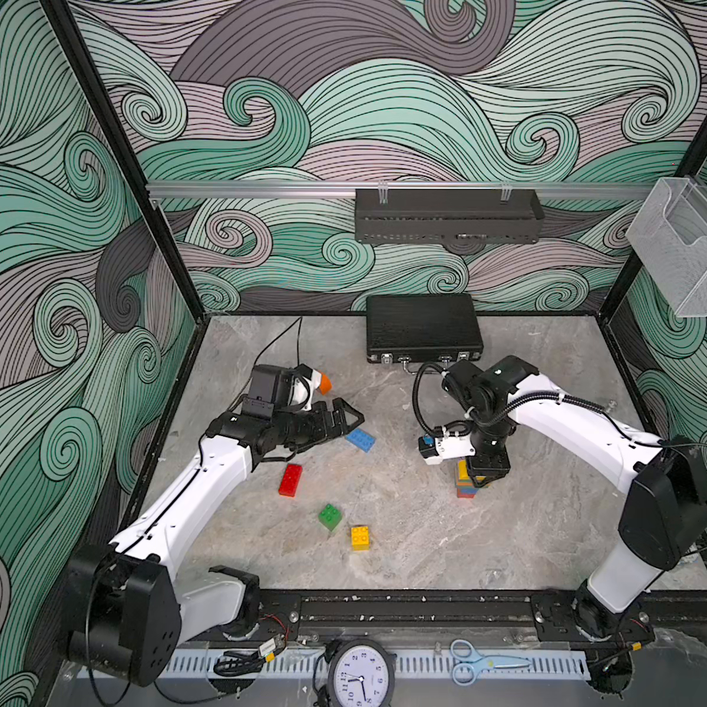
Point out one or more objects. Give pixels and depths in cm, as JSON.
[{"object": "yellow square lego brick", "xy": [360, 536], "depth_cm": 80.7}, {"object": "red long lego brick", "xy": [293, 473], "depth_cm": 90.9}, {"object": "white perforated cable strip", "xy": [428, 664], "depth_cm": 71.1}, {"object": "black hard case", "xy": [397, 327], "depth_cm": 112.6}, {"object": "white analog clock", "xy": [362, 673], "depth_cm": 67.9}, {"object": "black base rail", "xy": [492, 605], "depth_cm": 76.9}]
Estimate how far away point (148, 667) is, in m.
0.404
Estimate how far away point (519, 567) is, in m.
0.808
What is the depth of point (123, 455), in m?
0.928
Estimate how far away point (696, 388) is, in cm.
93.5
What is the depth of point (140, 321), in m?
0.993
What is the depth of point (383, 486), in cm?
90.9
